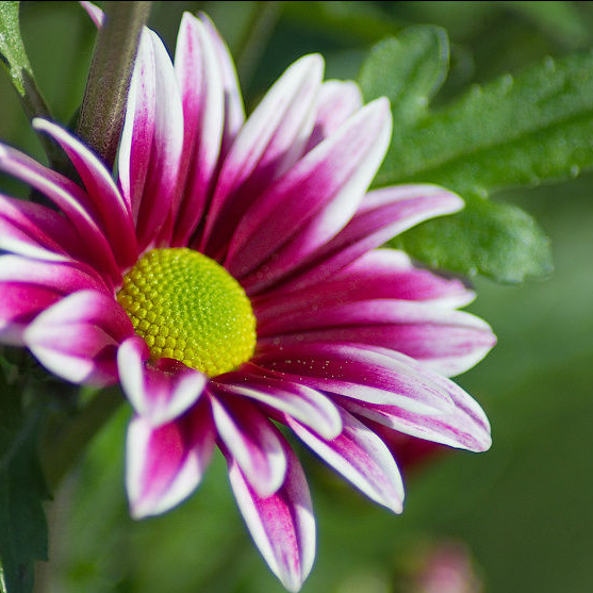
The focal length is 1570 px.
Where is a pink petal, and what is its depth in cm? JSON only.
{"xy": [197, 121], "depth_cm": 13.7}
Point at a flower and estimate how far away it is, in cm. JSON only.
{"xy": [230, 286], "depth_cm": 14.2}
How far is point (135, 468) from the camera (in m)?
0.115
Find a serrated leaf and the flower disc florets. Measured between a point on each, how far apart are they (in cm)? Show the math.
Serrated leaf: at (546, 121), depth ≈ 15.5 cm
Flower disc florets: at (190, 310), depth ≈ 13.7 cm
Difference across the image ≈ 3.9 cm
Depth difference = 15.5 - 13.7 = 1.8 cm
Distance = √(difference across the image² + depth difference²) = √(3.9² + 1.8²) = 4.3 cm
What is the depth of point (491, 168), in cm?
15.5
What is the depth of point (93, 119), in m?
0.128
